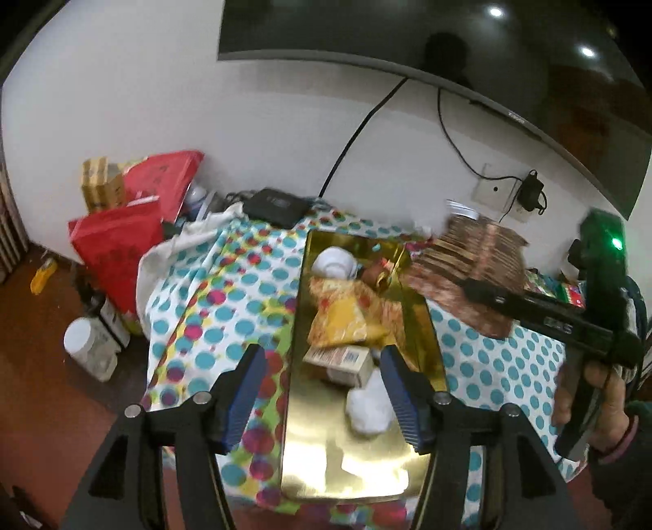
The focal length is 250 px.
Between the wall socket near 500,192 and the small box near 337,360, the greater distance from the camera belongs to the wall socket.
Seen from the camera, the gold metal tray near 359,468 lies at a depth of 0.19 meters.
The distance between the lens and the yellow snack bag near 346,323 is 0.24 meters.
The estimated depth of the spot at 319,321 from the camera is 0.25 meters.
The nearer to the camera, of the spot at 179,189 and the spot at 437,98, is the spot at 437,98.
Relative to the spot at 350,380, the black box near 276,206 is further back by 0.23 meters.
